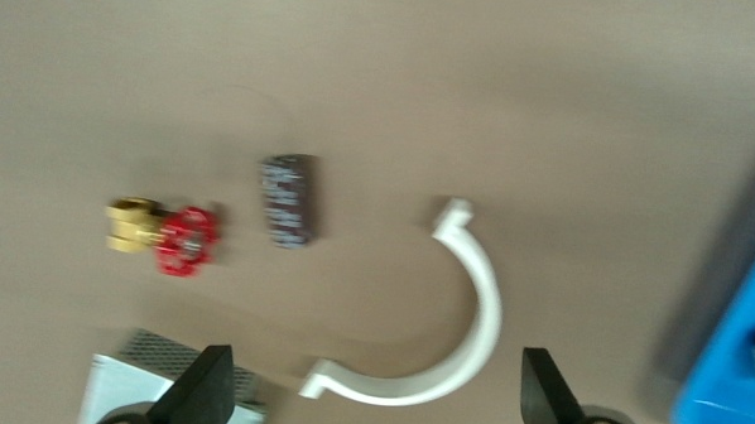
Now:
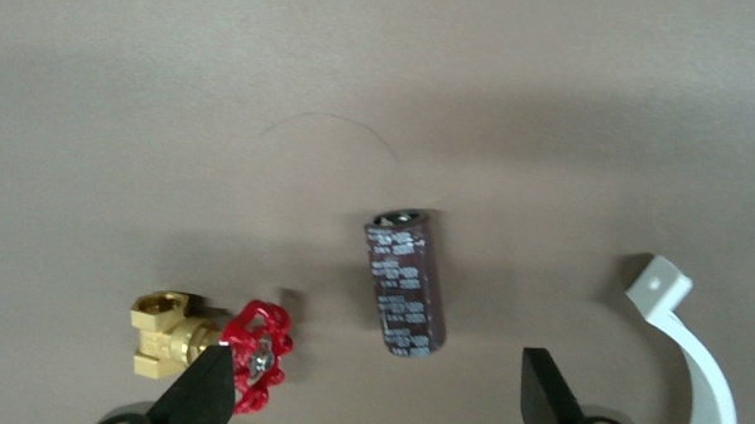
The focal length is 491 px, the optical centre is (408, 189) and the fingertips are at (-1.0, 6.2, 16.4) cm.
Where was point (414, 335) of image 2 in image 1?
[288, 234]
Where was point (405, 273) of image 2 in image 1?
[283, 194]
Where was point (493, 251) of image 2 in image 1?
[351, 186]
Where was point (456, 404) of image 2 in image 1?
[324, 285]
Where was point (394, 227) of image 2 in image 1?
[278, 165]
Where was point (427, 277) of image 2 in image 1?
[301, 199]
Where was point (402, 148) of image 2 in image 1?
[295, 115]
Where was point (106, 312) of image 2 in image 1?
[89, 202]
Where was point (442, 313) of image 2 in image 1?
[313, 223]
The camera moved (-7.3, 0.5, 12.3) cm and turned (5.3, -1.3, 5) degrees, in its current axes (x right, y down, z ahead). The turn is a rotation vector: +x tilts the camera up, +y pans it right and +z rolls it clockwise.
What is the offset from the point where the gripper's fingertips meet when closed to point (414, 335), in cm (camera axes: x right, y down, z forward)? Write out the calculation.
Match in image 1: (288, 234)
Lens distortion: small
Without the rotation = (288, 234) rotated by (-5.3, 1.3, -5) degrees = (305, 290)
Shift in x = 305 - 414 = -109 px
Pixels from centre = 305 - 408 = -103 px
Depth = (focal length * move right - pixels from centre * move ahead) / shift = (491 * (-7.3) - (-103) * 12.3) / (-109) = (-3584.3 - (-1266.9)) / (-109) = -2317.4 / (-109) = 21.3 cm
Right of the camera = (x - centre x) * depth / focal length = (414 - 408) * 21.3 / 491 = 0.3 cm
Down from the camera = (y - centre y) * depth / focal length = (335 - 189) * 21.3 / 491 = 6.3 cm
From the fingertips = (right, down, depth) - fingertips = (0.3, 6.3, 21.3) - (-1.0, 6.2, 16.4) = (1.3, 0.1, 4.9) cm
Is that point where the fingertips would close? no
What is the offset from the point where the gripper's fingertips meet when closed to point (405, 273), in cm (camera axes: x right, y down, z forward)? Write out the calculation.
Match in image 1: (283, 194)
Lens distortion: small
Without the rotation = (283, 194) rotated by (-5.3, 1.3, -5) degrees = (297, 250)
Shift in x = 297 - 405 = -108 px
Pixels from centre = 297 - 408 = -111 px
Depth = (focal length * move right - pixels from centre * move ahead) / shift = (491 * (-7.3) - (-111) * 12.3) / (-108) = (-3584.3 - (-1365.3)) / (-108) = -2219 / (-108) = 20.5 cm
Right of the camera = (x - centre x) * depth / focal length = (405 - 408) * 20.5 / 491 = -0.1 cm
Down from the camera = (y - centre y) * depth / focal length = (273 - 189) * 20.5 / 491 = 3.5 cm
From the fingertips = (right, down, depth) - fingertips = (-0.1, 3.5, 20.5) - (-1.0, 6.2, 16.4) = (0.9, -2.7, 4.1) cm
Is that point where the fingertips would close? no
